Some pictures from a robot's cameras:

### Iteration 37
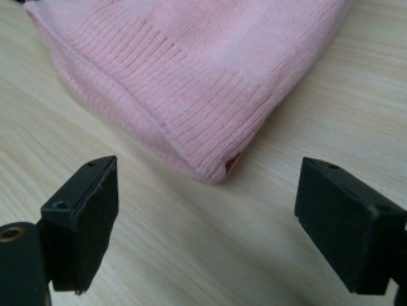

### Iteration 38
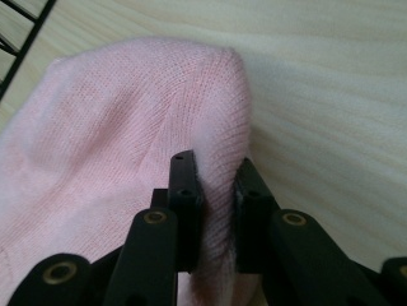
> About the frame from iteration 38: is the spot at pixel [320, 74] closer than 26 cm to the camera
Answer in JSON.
{"result": true}

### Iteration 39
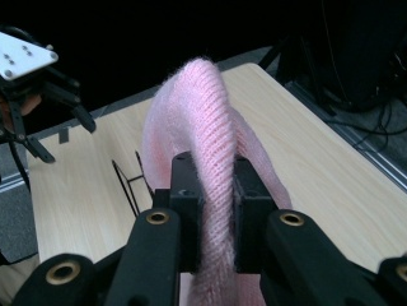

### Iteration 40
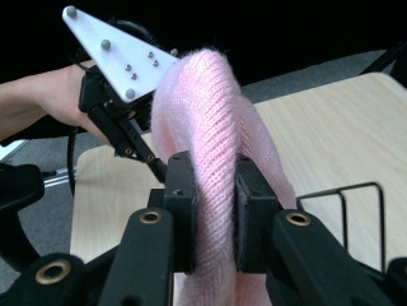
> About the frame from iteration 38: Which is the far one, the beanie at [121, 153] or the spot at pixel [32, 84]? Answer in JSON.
{"result": "spot at pixel [32, 84]"}
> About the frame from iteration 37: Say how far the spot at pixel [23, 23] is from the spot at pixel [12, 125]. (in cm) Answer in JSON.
{"result_cm": 11.3}

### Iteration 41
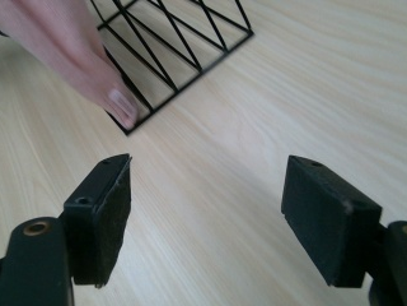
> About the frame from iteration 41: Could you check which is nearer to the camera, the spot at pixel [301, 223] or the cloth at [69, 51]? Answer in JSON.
{"result": "spot at pixel [301, 223]"}
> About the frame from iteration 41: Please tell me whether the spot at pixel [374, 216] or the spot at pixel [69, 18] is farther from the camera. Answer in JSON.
{"result": "spot at pixel [69, 18]"}
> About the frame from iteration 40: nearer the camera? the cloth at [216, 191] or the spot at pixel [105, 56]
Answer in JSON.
{"result": "cloth at [216, 191]"}
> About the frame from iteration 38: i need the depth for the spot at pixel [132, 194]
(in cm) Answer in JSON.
{"result_cm": 10.2}
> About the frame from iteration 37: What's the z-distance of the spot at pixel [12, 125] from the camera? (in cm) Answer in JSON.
{"result_cm": 17.5}
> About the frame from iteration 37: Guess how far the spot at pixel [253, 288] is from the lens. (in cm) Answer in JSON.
{"result_cm": 11.0}
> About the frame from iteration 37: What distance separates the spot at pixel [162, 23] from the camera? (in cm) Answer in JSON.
{"result_cm": 15.3}
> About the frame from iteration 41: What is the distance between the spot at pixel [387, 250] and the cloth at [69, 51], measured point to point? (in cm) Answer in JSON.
{"result_cm": 21.6}
